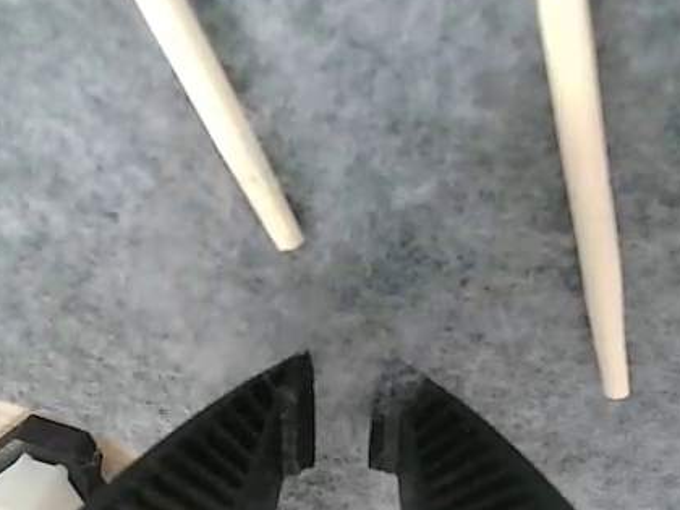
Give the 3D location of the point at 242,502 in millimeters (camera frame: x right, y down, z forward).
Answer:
(-13, 32, 96)

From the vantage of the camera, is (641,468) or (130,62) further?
(641,468)

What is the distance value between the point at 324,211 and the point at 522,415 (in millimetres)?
55

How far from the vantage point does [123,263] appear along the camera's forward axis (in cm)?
13.1

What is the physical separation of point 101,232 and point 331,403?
53 millimetres

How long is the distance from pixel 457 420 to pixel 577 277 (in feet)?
0.097

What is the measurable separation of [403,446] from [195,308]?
1.81 inches

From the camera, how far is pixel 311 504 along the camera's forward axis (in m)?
0.153

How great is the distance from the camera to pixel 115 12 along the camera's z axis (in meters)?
0.104

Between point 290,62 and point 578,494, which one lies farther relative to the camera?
point 578,494

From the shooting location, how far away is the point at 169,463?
98mm

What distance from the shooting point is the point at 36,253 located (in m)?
0.133

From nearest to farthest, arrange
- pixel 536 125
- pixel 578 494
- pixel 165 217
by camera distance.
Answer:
pixel 536 125 → pixel 165 217 → pixel 578 494

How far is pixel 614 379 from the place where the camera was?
0.120 metres

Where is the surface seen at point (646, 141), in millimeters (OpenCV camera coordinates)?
(43, -16, 100)

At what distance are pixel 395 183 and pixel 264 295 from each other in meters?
0.034

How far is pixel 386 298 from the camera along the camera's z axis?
124 mm

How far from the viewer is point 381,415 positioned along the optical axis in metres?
0.124

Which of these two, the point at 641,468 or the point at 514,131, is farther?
the point at 641,468

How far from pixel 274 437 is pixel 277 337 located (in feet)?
0.085

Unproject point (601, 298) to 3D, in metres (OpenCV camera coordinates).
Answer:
(0.040, 0.007, 0.111)

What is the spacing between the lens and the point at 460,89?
0.101 metres

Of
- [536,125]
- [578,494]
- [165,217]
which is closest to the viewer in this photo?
[536,125]
